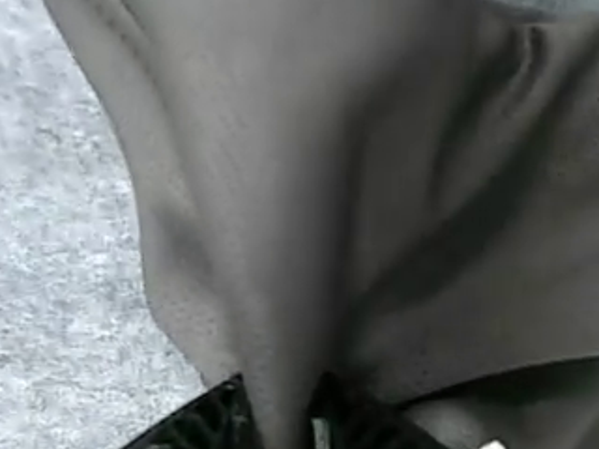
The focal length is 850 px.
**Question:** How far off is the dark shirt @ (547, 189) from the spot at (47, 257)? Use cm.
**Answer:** Roughly 9.9 cm in a straight line.

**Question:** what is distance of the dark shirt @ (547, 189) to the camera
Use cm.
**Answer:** 14.5 cm or so.

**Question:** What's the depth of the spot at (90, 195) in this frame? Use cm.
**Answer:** 16.5 cm from the camera.

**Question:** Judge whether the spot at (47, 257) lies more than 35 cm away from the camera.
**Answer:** No

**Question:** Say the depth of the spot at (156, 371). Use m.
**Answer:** I'd estimate 0.193 m.

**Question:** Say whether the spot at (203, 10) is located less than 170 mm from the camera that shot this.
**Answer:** Yes

